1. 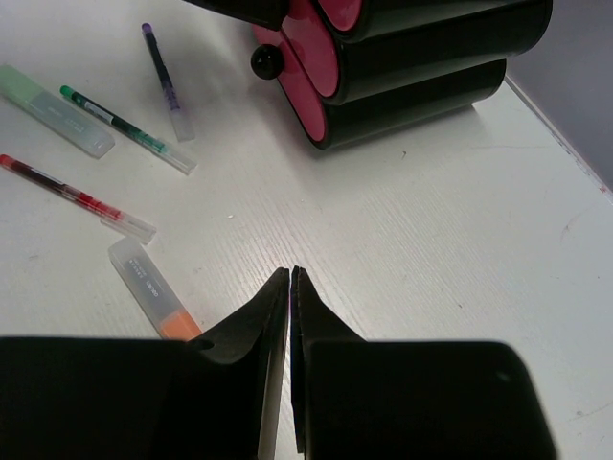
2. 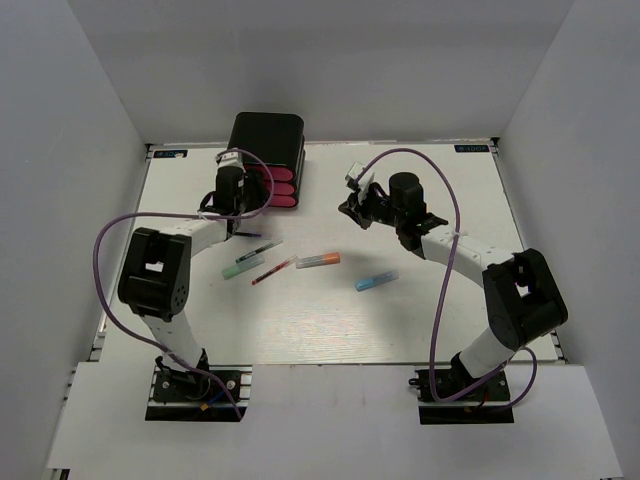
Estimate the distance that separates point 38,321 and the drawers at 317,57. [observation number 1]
It comes to 277 mm.

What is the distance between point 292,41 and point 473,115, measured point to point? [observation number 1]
approx 214 mm

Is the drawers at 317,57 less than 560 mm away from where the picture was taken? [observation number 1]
yes

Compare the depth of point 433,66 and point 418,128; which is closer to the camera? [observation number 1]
Pretty sure it's point 433,66.

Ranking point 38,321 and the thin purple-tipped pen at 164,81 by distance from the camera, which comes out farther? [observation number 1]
I think the thin purple-tipped pen at 164,81.

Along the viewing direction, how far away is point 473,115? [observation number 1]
About 394 mm.

